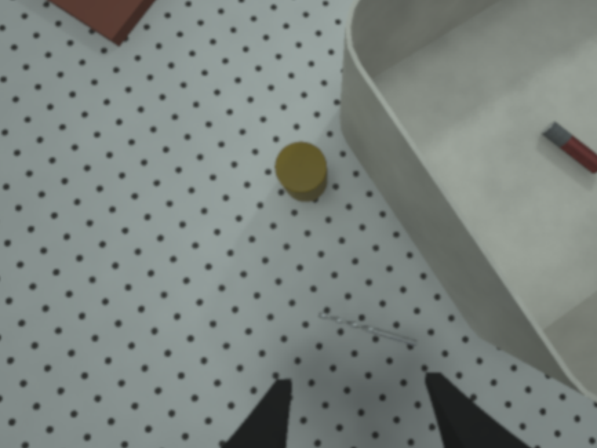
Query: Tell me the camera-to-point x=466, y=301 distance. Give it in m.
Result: Approx. 0.165 meters
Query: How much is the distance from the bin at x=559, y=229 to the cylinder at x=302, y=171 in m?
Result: Approx. 0.175 meters
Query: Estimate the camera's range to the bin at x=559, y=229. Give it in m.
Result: Approx. 0.186 meters
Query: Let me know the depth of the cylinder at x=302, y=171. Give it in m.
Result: Approx. 0.179 meters
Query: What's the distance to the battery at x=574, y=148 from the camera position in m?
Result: Approx. 0.181 meters
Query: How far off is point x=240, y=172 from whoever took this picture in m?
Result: Approx. 0.217 meters
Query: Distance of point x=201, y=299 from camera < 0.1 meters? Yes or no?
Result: No
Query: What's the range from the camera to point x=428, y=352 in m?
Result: Approx. 0.191 meters
